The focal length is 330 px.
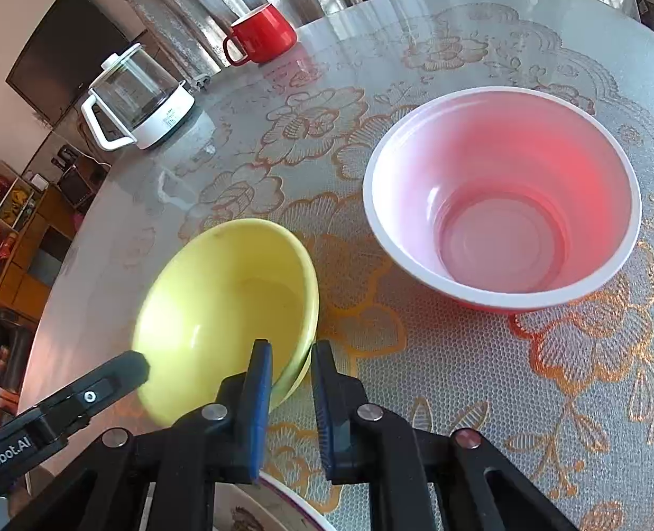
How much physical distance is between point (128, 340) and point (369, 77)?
33.1cm

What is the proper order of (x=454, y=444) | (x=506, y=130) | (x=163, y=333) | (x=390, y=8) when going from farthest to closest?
(x=390, y=8)
(x=163, y=333)
(x=506, y=130)
(x=454, y=444)

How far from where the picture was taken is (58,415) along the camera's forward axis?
3.21 inches

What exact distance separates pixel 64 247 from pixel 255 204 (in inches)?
118.89

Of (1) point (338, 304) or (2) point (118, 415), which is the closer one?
(1) point (338, 304)

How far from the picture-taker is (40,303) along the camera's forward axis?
71.19 inches

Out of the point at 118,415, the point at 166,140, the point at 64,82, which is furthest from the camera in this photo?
the point at 64,82

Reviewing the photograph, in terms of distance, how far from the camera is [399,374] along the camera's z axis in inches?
5.38

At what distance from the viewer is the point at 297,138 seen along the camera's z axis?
273 millimetres

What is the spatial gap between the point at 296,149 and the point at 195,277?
14.7 cm

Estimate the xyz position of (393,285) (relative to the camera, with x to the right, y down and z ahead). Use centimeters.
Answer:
(3.3, 1.0, 16.1)

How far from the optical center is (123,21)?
1132mm

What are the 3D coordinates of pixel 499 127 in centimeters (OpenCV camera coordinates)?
(8.3, -6.4, 12.7)

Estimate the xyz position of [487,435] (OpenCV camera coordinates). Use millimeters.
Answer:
(67, 67, 106)

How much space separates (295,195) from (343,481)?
0.646 feet

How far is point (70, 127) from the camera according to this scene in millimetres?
1611

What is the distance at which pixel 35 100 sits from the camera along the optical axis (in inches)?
52.75

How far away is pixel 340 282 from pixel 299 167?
0.116m

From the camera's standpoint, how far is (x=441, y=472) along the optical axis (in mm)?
65

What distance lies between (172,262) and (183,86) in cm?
47.3

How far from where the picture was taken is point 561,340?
0.110 m

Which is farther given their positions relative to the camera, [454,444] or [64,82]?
[64,82]
